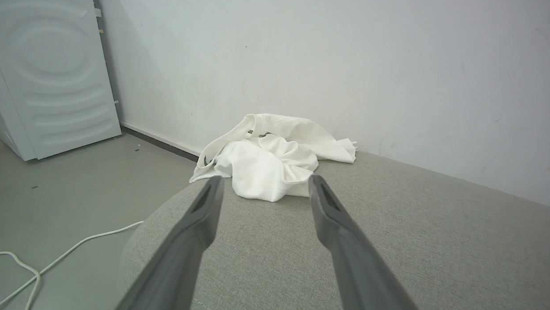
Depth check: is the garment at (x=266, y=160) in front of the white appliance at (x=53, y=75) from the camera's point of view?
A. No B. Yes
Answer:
B
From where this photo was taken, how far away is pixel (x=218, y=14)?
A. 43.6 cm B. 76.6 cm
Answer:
B
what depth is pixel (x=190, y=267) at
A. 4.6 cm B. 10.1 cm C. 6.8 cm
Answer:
C
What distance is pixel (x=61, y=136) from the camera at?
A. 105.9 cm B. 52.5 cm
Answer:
A
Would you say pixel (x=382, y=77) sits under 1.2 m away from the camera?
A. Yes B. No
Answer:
A
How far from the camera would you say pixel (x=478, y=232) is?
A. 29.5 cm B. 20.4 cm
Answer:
A
